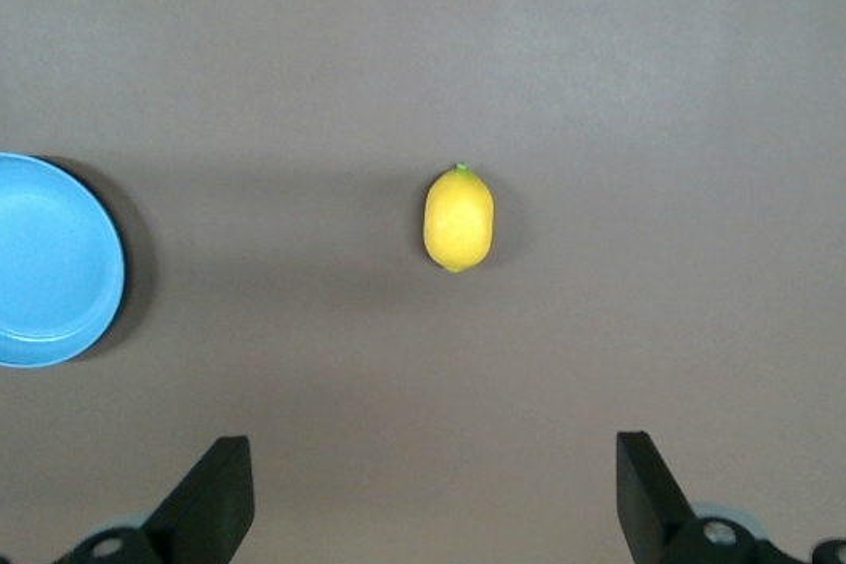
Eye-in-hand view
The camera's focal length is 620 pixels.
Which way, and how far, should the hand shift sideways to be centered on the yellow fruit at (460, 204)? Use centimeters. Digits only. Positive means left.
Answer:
-0.1
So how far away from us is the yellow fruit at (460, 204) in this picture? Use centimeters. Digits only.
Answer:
51.2
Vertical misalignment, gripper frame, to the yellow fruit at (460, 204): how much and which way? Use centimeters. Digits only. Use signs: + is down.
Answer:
-2.8
